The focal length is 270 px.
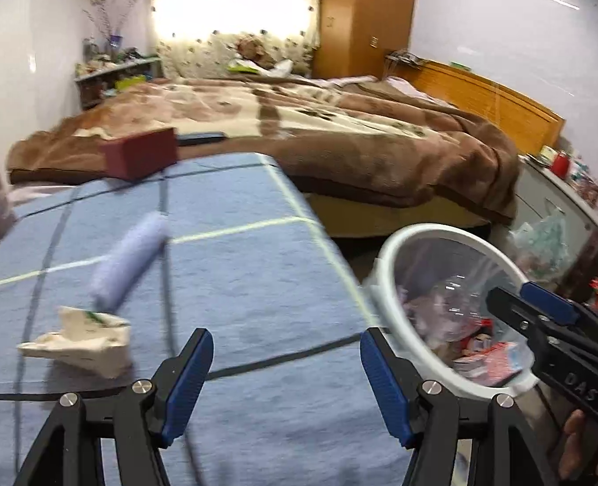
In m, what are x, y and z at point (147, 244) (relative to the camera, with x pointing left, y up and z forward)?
(0.142, 0.001, 0.229)

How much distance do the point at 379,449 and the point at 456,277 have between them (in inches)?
11.32

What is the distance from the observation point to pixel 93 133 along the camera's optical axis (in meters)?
0.58

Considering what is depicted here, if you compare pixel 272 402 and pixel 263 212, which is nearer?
pixel 272 402

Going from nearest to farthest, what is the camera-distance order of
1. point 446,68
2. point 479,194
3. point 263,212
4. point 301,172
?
1. point 263,212
2. point 301,172
3. point 479,194
4. point 446,68

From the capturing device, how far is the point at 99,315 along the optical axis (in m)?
0.15

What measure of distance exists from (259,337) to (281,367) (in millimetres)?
30

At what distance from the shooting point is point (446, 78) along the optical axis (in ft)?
4.40

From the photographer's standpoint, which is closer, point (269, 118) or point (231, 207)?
point (231, 207)

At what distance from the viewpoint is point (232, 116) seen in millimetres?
799

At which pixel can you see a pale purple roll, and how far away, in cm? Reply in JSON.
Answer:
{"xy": [131, 263], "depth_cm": 20.9}

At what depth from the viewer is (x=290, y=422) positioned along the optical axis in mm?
147

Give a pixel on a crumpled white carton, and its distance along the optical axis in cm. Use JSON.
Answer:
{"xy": [78, 346], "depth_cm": 11.8}

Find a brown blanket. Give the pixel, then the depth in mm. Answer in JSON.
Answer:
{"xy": [334, 133], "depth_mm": 665}

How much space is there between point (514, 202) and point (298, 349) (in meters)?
1.04

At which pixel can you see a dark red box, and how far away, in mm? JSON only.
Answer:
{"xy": [141, 158], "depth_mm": 342}

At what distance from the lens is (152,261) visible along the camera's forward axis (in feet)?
0.79

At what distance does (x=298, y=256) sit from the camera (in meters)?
0.26

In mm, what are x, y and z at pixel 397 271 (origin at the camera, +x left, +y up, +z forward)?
(-129, -36, 339)

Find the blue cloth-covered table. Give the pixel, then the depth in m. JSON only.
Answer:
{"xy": [245, 275], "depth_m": 0.239}

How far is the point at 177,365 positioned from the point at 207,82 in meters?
1.56

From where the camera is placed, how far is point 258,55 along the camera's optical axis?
1.99 m
